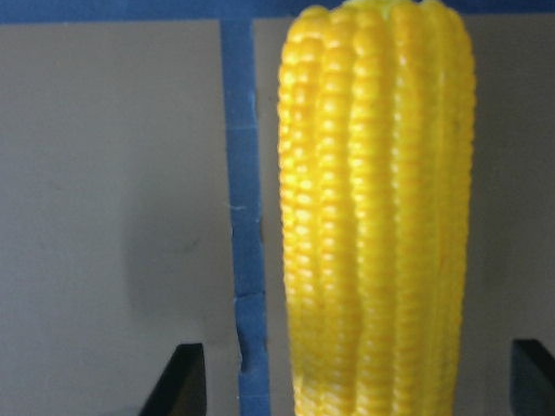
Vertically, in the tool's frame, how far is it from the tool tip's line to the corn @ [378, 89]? 81 mm up
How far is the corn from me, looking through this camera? About 113 mm
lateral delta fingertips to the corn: 2 mm right
